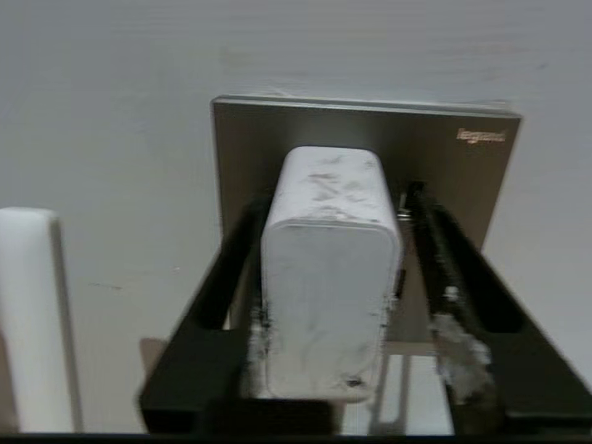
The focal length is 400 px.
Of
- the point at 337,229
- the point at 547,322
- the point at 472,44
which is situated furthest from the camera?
the point at 547,322

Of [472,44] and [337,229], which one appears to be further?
[472,44]

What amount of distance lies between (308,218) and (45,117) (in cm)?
10.3

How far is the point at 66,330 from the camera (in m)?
0.18

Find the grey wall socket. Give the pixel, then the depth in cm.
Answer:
(456, 166), 12.0 cm

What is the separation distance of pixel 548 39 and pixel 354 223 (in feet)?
0.27

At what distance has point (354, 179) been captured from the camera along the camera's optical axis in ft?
0.34

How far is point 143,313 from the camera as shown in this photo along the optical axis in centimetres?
16.9

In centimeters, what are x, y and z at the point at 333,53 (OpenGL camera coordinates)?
(1.1, 5.0, -11.8)

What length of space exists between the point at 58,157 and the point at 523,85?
15.3 centimetres

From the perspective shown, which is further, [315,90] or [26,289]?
[26,289]

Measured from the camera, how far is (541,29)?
11.1 cm

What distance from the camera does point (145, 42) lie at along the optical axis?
0.12 meters

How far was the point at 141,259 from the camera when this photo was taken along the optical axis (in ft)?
0.51

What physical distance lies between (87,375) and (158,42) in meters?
0.15

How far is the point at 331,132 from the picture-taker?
0.12 m

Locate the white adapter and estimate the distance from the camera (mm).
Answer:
(326, 272), 91 mm

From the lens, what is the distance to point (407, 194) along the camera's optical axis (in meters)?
0.12

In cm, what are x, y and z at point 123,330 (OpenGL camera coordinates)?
(-7.5, -4.7, -17.5)
